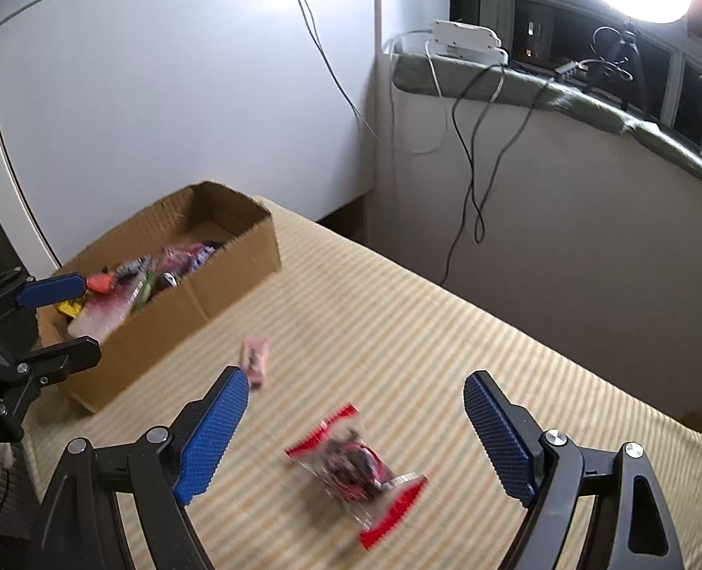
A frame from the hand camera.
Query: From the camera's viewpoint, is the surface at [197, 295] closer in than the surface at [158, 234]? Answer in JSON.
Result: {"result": true}
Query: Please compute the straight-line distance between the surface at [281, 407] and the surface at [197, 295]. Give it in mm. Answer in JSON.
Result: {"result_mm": 117}
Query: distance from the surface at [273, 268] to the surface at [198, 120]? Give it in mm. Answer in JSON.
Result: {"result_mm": 236}
